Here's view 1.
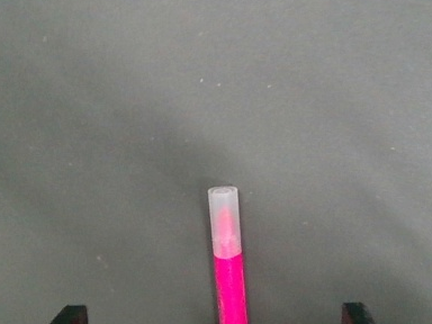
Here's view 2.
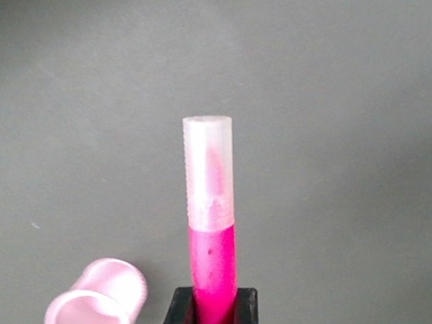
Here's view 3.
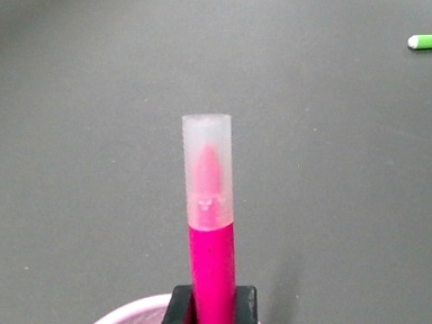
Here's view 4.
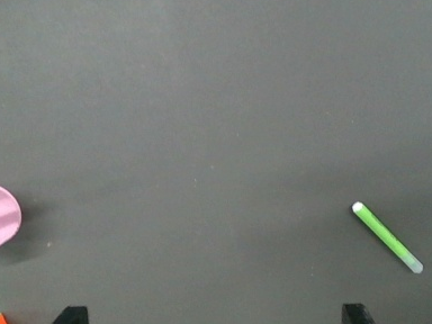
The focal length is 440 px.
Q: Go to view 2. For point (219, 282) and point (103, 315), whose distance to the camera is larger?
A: Point (103, 315)
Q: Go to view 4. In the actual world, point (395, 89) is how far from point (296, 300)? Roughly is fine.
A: Around 31 cm
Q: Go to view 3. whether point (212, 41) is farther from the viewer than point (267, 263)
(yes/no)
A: Yes
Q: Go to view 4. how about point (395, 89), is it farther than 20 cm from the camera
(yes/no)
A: Yes
